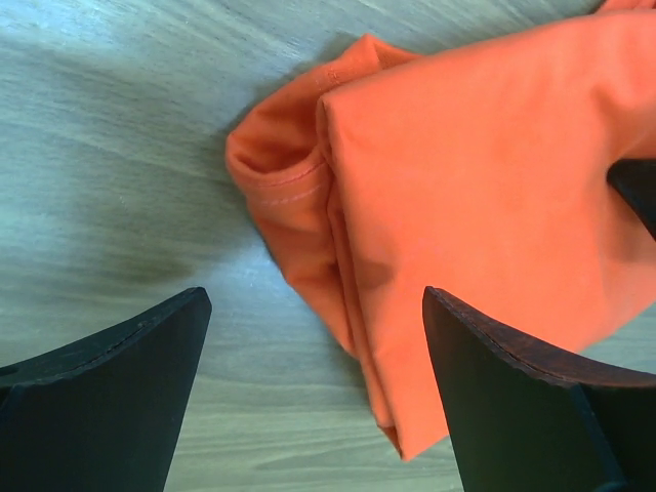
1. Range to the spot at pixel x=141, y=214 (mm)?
147 mm
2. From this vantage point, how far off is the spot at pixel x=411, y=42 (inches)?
6.5 in
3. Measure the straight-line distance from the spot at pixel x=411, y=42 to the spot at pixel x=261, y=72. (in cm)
6.5 cm
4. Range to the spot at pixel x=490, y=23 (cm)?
17.5 cm
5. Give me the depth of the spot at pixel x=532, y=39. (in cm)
15.6 cm
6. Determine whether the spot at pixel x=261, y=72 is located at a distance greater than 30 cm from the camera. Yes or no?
No
